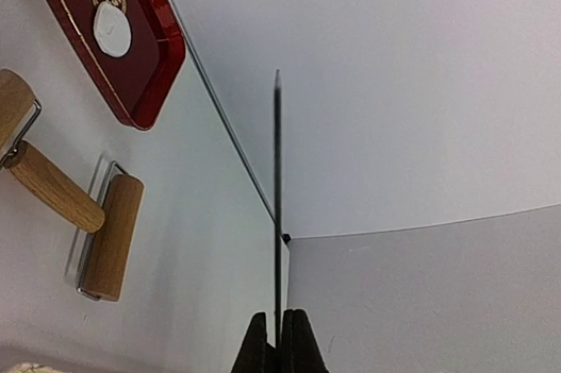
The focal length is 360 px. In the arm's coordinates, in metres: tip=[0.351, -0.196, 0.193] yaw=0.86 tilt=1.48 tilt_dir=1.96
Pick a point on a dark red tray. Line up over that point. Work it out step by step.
Dark red tray: pixel (134, 82)
Where the gripper would land: left of the image
Error right in the image ≈ 0.101 m
Error up in the image ≈ 0.243 m
Image right, in the arm's axes = (cos(yaw), sin(yaw)) = (cos(0.86), sin(0.86)) = (0.652, 0.758)
Image up, in the arm's axes = (-sin(yaw), cos(yaw)) = (-0.758, 0.652)
Move = error right · image right + error up · image up = 0.101 · (0.652, 0.758) + 0.243 · (-0.758, 0.652) = (-0.118, 0.235) m
New position = tip + move = (0.351, -0.196) + (-0.118, 0.235) = (0.233, 0.039) m
Distance to move = √((-0.118)² + 0.235²) = 0.263 m
Lined up before moving (within 0.02 m)? 0.263 ≥ 0.02, so no
